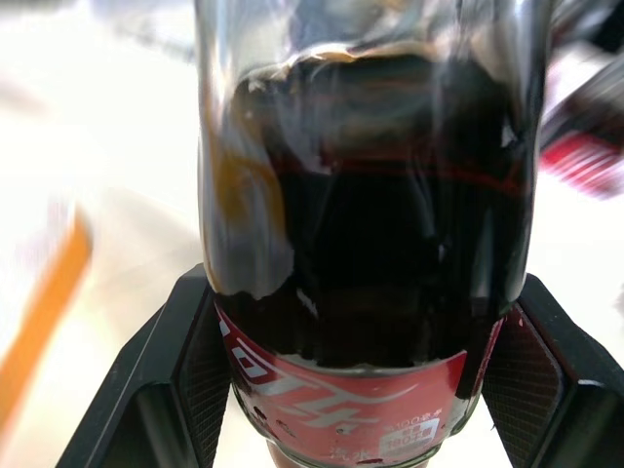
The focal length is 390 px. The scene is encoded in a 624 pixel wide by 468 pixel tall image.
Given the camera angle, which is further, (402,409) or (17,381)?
(17,381)

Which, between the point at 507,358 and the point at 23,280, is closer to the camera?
the point at 507,358

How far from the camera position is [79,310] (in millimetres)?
269

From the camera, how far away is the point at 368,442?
6.5 cm

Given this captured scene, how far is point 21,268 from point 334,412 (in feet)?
0.76

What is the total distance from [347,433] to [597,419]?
0.123 ft

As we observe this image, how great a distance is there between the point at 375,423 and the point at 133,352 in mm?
41

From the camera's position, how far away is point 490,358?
73mm

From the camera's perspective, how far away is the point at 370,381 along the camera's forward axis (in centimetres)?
5.7

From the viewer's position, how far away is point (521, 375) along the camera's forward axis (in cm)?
6.6

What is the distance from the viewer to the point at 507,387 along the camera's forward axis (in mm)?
69

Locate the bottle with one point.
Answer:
[361,224]

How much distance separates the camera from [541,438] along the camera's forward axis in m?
0.06

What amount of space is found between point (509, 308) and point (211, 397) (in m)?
0.05

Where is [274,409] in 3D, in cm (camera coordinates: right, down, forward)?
(-0.6, 3.0, 6.5)

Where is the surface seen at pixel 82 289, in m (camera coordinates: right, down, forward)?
(-0.169, 0.040, 0.279)

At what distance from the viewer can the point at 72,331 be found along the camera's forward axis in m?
0.26
